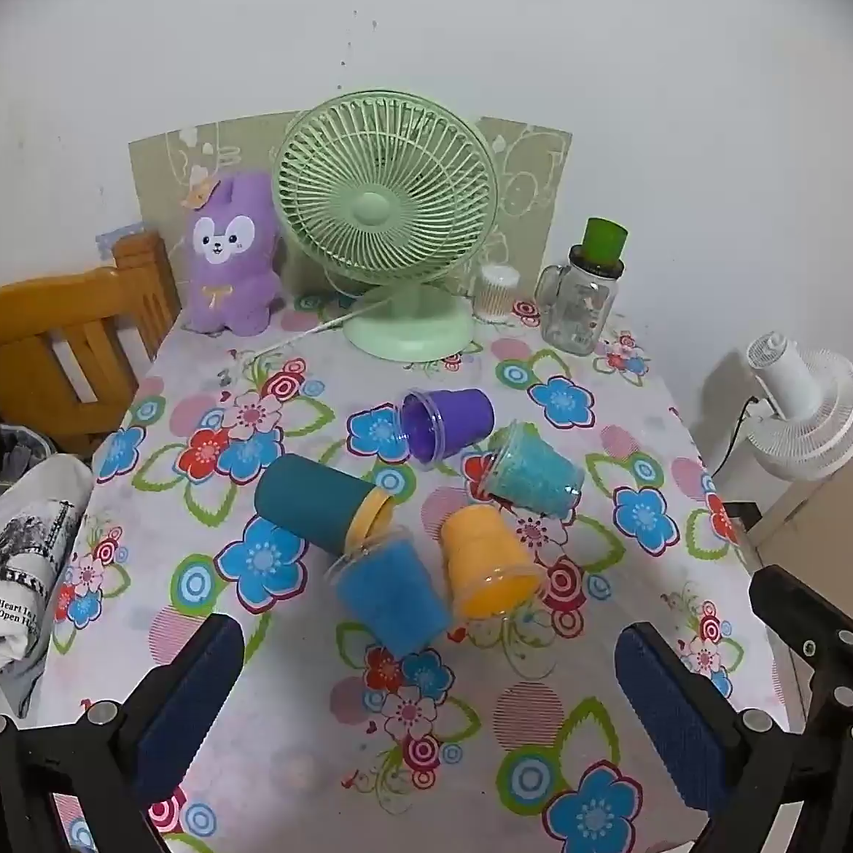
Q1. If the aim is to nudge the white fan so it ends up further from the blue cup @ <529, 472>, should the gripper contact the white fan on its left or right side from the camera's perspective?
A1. Left.

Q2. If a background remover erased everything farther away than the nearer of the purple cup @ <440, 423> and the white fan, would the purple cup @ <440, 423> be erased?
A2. No.

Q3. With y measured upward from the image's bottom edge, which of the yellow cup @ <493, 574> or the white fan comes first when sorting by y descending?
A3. The white fan.

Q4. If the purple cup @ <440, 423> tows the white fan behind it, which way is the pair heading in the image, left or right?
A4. Left.

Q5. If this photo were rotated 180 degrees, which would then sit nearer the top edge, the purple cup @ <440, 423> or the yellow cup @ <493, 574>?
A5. The yellow cup.

